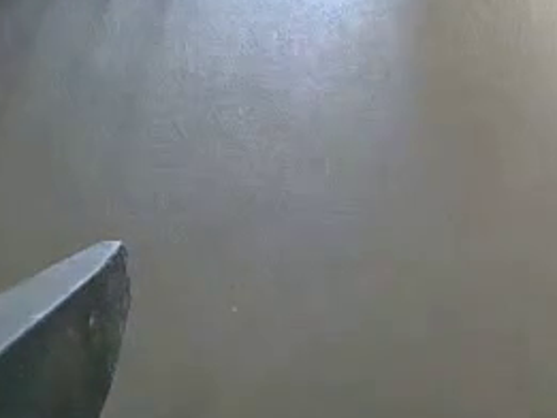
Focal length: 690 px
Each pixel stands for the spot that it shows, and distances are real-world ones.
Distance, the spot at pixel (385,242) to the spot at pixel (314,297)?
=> 29 mm
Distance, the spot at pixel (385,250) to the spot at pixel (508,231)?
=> 42 mm
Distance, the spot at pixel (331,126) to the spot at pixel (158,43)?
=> 64 mm
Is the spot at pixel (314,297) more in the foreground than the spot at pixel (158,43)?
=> yes
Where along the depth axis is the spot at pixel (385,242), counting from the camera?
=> 207 mm
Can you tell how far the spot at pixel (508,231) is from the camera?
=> 215 mm
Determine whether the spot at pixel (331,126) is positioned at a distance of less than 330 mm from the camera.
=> yes
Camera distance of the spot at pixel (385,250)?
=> 206 mm
